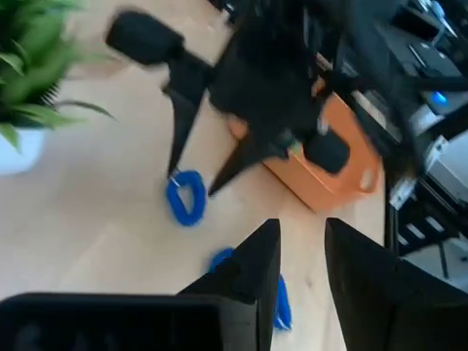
sideways and up-down gripper shift to the potted plant @ (14,54) ... Left: 129 mm, up: 61 mm
TCP to the potted plant @ (14,54) along tool axis ... 63 mm
